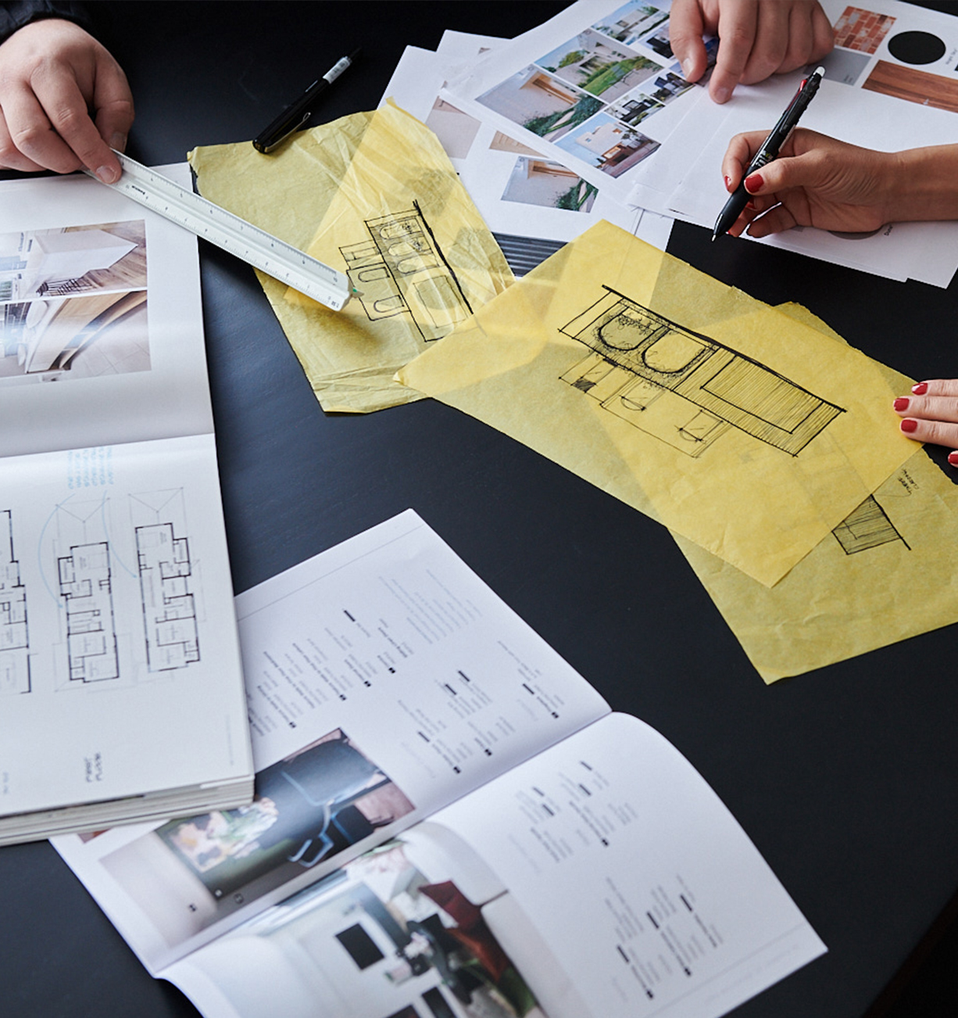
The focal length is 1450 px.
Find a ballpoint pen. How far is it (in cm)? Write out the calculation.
Location: (769, 151)
Edges: (712, 238), (822, 67)
Size in the image = √((822 - 712)² + (238 - 67)²) = 203 px
True size ≈ 13.9 cm
Distance from the camera = focal length × true size / size in the image = 1450 × 13.9 / 203 = 99.3 cm
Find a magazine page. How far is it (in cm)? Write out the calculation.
Location: (344, 734)
Edges: (120, 926), (498, 600)
Size in the image = √((498 - 120)² + (926 - 600)²) = 499 px
True size ≈ 26.6 cm
Distance from the camera = focal length × true size / size in the image = 1450 × 26.6 / 499 = 77.3 cm
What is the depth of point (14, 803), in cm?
74.0
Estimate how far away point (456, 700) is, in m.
0.781
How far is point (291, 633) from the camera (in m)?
0.803
